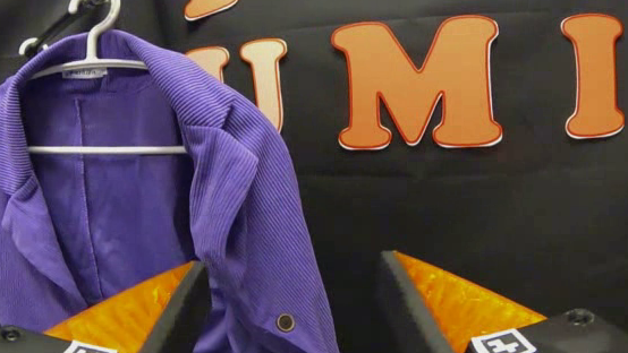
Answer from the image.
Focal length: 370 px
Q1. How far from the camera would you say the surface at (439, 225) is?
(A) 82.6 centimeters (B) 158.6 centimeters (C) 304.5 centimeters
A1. (A) 82.6 centimeters

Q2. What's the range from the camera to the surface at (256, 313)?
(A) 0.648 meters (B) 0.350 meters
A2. (B) 0.350 meters

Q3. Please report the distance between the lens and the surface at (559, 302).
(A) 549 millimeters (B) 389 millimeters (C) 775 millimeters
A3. (C) 775 millimeters

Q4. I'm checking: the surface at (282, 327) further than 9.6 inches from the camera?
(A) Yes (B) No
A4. (A) Yes

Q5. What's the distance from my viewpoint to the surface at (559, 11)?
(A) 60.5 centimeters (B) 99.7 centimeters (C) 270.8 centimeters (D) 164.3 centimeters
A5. (A) 60.5 centimeters

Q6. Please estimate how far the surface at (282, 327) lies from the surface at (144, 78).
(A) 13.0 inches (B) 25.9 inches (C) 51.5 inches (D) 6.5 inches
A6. (A) 13.0 inches

